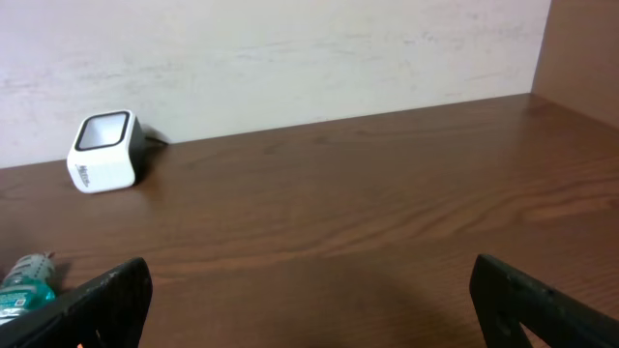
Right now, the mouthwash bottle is 30.9 centimetres from the gripper tips.
